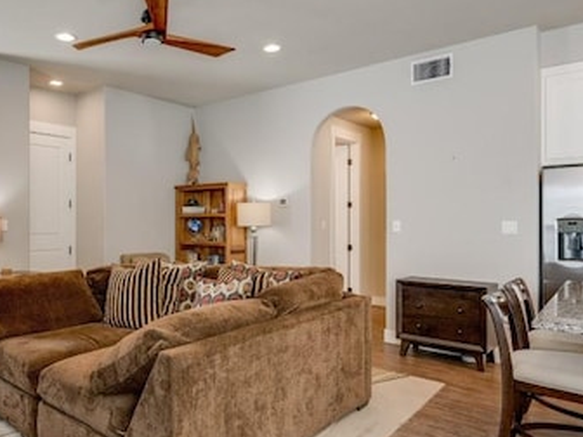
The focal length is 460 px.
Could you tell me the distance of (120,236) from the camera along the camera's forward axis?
561 cm

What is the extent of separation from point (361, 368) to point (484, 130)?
264 cm

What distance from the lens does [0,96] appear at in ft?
14.2

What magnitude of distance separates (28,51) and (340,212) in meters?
4.70

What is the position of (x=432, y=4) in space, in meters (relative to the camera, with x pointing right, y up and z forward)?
(1.03, 1.65, 3.82)

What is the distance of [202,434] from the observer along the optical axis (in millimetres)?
1858

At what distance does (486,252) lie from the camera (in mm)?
4673

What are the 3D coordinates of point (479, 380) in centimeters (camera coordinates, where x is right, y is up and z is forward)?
(141, -127, 401)

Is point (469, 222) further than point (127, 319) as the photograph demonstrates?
Yes

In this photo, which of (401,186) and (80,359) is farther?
(401,186)

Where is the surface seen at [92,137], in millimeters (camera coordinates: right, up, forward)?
(-2556, 1034, 5554)

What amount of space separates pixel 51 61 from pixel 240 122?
8.38 feet

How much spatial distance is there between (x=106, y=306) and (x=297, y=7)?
2715mm

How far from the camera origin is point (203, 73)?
5.12 m

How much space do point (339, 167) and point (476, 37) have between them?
9.37 feet

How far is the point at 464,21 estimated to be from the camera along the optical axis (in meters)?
4.22

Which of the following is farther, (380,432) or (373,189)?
(373,189)

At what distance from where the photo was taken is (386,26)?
420cm

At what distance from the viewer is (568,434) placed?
3.08 meters

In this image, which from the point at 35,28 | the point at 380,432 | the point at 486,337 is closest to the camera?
the point at 380,432

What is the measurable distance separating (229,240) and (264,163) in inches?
42.6

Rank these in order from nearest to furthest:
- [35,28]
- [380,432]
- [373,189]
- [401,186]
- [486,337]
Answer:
[380,432] < [35,28] < [486,337] < [401,186] < [373,189]

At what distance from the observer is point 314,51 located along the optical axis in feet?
15.3
